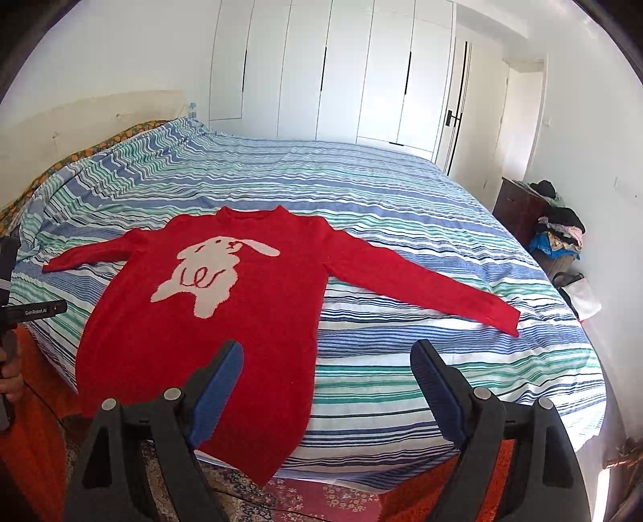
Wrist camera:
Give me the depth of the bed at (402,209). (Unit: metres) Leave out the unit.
0.644
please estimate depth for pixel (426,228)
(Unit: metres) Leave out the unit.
0.562
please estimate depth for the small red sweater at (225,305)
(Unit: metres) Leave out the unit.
0.300
